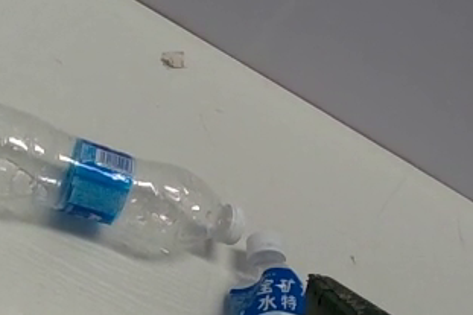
**I need the width of the blue label near (99,171). Report lengths in cm.**
4.7

**please estimate depth for the white-capped bottle near (25,166)
Report lengths in cm.**
43.1

**What's the camera depth reading for the blue label near (99,171)? Report lengths in cm.**
43.2

**How far is it from the blue label near (99,171) over to the white-capped bottle near (25,166)? Report lengths in cm.**
5.4

